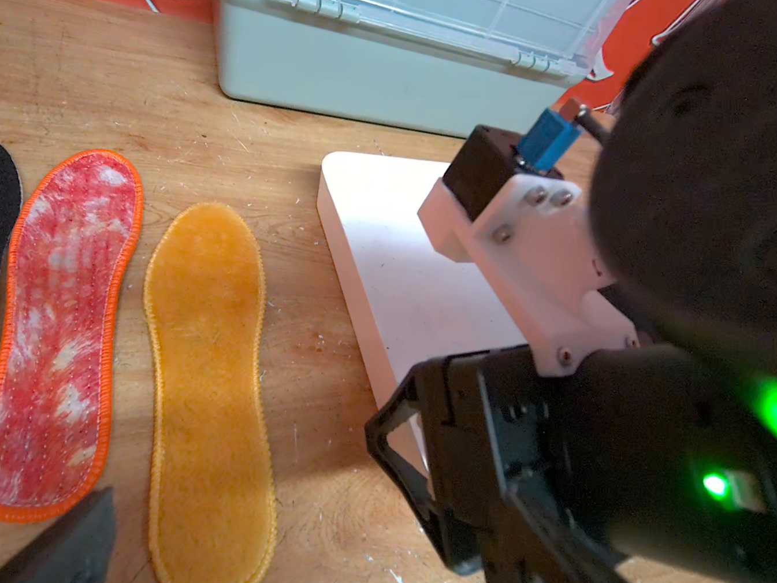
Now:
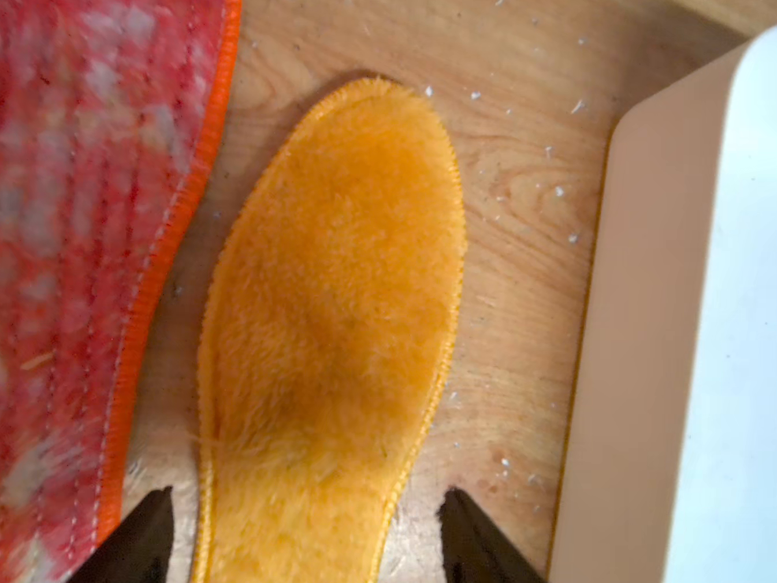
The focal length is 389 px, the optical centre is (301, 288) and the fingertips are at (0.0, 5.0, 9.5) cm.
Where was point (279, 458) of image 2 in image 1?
[190, 333]
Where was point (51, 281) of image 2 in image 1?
[74, 280]
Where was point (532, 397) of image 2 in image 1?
[323, 306]
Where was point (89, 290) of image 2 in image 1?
[91, 281]
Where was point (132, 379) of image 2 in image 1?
[112, 310]
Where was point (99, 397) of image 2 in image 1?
[98, 319]
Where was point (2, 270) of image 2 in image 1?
[53, 279]
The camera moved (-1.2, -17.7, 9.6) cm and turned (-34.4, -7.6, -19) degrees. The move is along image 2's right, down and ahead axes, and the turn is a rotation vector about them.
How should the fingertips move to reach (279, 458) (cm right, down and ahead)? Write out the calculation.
In image 1: (190, 333)
Lens distortion: small
Corrected for the turn = (190, 333) rotated by (34.4, 7.6, 19) degrees = (266, 53)
Disparity in y = 53 - 458 = -405 px
Pixels from centre = 53 - 288 = -235 px
Depth = (focal length × move down - pixels from centre × move ahead) / disparity = (389 × (-17.7) - (-235) × 9.6) / (-405) = (-6885.3 - (-2256)) / (-405) = -4629.3 / (-405) = 11.4 cm
Right of the camera ≈ -0.6 cm
Down from the camera ≈ 4.7 cm
Offset = (right, down, depth) - fingertips = (-0.6, 4.7, 11.4) - (0.0, 5.0, 9.5) = (-0.6, -0.3, 1.9) cm
If I closed now, would that point be between the fingertips? no
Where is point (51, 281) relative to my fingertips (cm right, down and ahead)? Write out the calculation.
In image 1: (74, 280)
Lens distortion: small
Corrected for the turn = (74, 280) rotated by (34.4, 7.6, 19) degrees = (147, -66)
Disparity in y = -66 - 281 = -347 px
Pixels from centre = -66 - 288 = -354 px
Depth = (focal length × move down - pixels from centre × move ahead) / disparity = (389 × (-17.7) - (-354) × 9.6) / (-347) = (-6885.3 - (-3398.4)) / (-347) = -3486.9 / (-347) = 10.0 cm
Right of the camera = (x - centre x) × depth / focal length = (51 - 301) × 10.0 / 389 = -6.4 cm
Down from the camera = (y - centre y) × depth / focal length = (281 - 288) × 10.0 / 389 = -0.2 cm
Offset = (right, down, depth) - fingertips = (-6.4, -0.2, 10.0) - (0.0, 5.0, 9.5) = (-6.4, -5.2, 0.5) cm
If I closed now, would that point be between the fingertips? no
